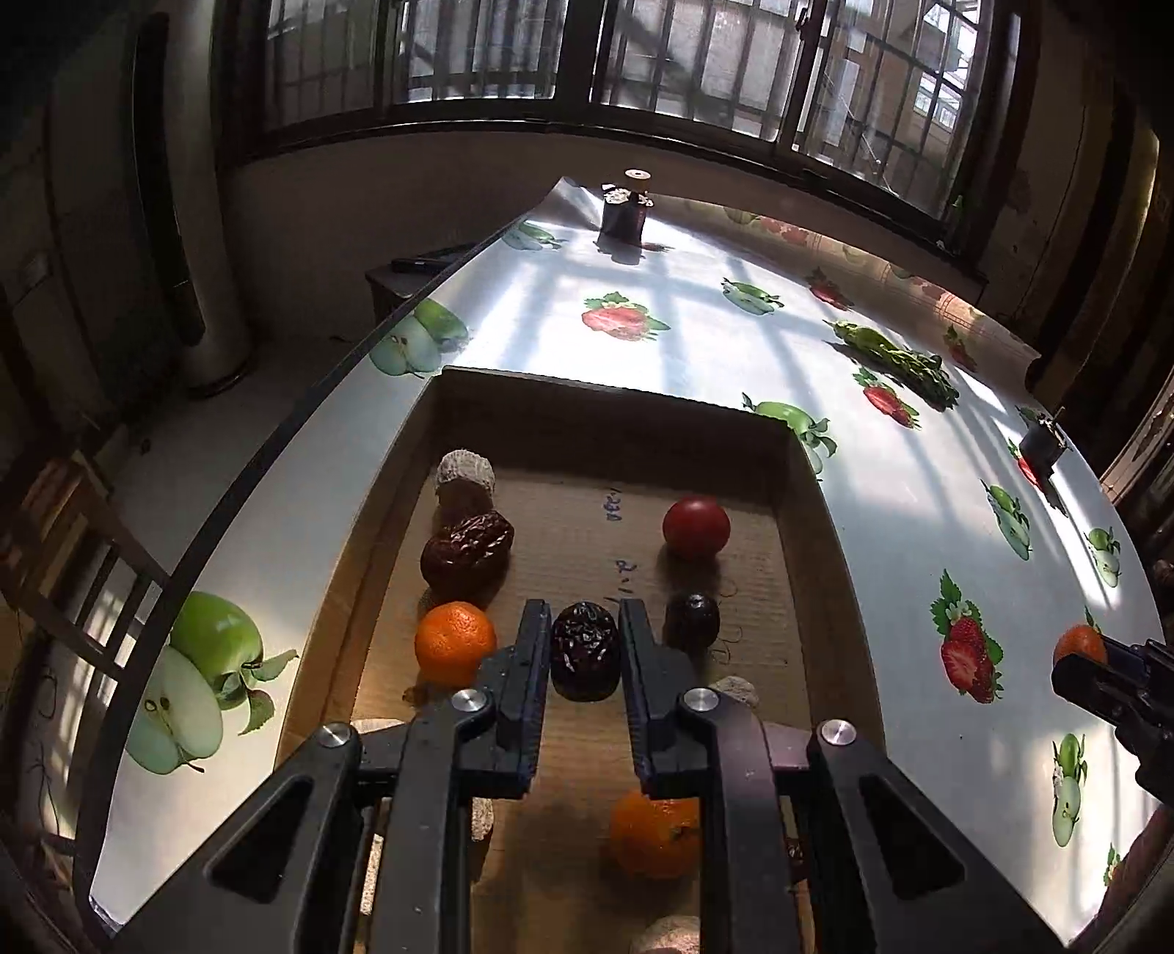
nearer item, the red tomato vs the cardboard tray = red tomato
width across the red tomato (centimeters) = 3.1
Euclidean distance the red tomato at (695, 525) to the cardboard tray at (569, 448) (centimeters) = 8.5
